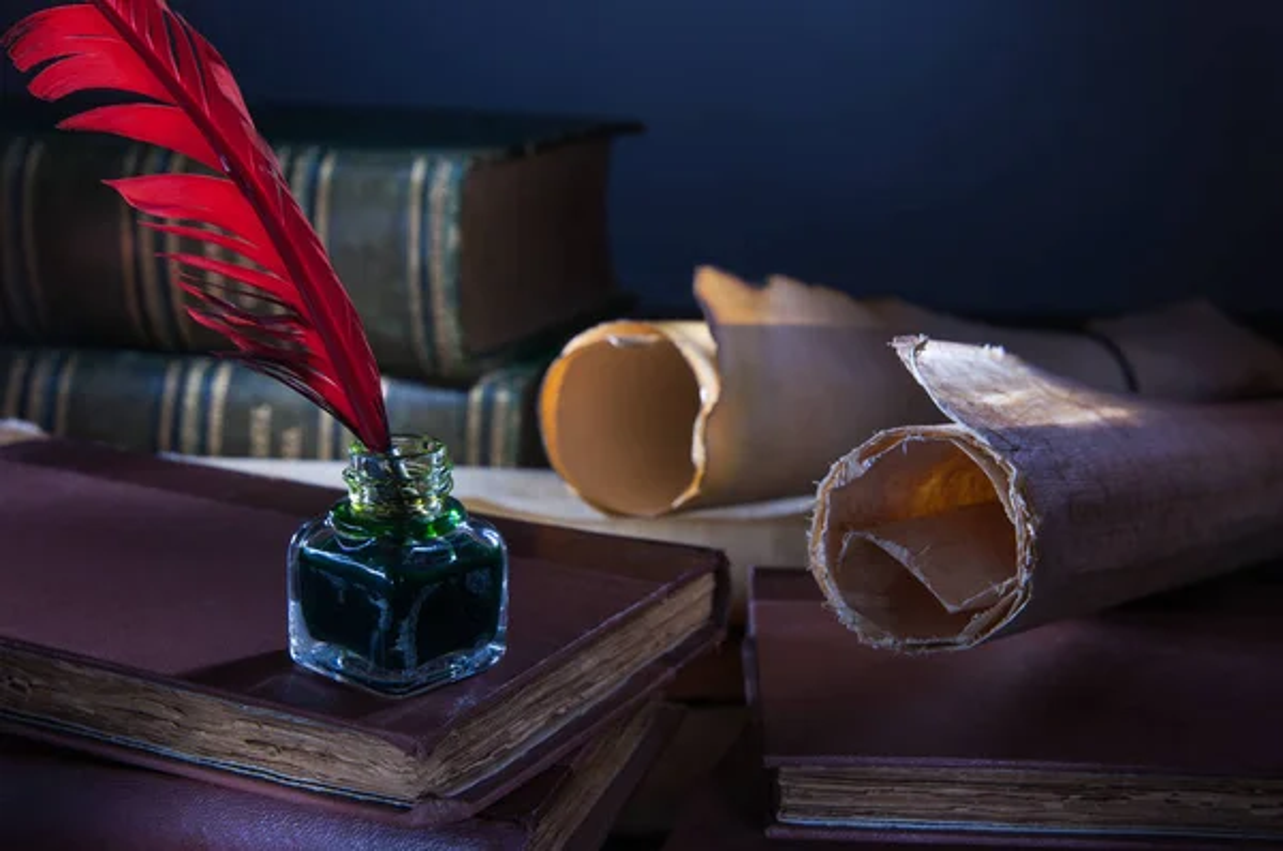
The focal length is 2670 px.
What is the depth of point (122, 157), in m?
0.920
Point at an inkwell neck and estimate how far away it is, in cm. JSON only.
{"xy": [398, 480], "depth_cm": 63.7}
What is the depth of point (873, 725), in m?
0.665
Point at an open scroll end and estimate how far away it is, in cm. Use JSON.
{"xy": [916, 546], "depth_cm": 69.0}
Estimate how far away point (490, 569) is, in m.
0.651
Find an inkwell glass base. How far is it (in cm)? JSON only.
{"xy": [398, 578], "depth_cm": 63.3}
